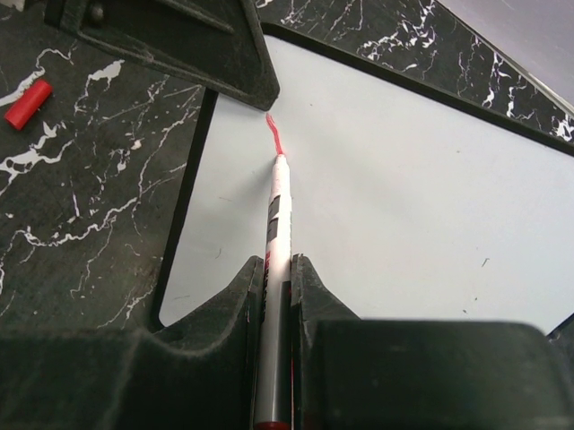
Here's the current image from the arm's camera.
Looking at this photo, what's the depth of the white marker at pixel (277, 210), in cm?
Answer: About 16.2 centimetres
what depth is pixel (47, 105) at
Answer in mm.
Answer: About 303 millimetres
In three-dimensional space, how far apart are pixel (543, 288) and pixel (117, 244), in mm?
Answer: About 301 millimetres
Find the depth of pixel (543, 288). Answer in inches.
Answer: About 9.9 inches
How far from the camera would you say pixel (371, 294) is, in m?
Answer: About 0.249 metres
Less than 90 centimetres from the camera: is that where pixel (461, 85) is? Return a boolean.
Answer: True
